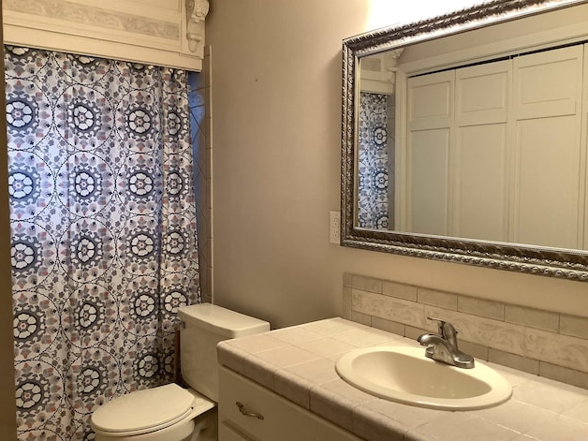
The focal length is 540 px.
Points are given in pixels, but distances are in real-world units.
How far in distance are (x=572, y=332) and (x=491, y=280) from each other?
26 centimetres

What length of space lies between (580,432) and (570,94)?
800mm

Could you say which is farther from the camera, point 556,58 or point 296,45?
point 296,45

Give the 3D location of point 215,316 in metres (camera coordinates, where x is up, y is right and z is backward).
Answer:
(-0.43, -0.35, -2.43)

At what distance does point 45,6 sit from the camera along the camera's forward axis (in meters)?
2.27

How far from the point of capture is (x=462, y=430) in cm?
112

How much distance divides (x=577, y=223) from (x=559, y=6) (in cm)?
55

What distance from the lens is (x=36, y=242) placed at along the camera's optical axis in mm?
2318

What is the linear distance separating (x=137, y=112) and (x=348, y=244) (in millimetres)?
1297

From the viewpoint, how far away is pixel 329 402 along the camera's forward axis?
4.28ft

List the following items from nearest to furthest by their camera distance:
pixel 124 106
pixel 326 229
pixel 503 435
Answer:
1. pixel 503 435
2. pixel 326 229
3. pixel 124 106

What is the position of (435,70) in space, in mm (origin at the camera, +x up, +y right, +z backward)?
(470, 445, -1683)

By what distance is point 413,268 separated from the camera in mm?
1780

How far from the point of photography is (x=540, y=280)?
1.43m

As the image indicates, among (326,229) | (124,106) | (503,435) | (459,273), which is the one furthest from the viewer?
(124,106)

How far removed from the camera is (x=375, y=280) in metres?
1.89

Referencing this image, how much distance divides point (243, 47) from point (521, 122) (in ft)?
4.80

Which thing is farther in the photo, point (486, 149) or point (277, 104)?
point (277, 104)

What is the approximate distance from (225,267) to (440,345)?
55.7 inches

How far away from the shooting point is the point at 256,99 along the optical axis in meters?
2.45

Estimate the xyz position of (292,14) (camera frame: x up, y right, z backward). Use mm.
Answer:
(857, -6, -2231)

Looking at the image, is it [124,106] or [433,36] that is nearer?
[433,36]

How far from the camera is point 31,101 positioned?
90.2 inches
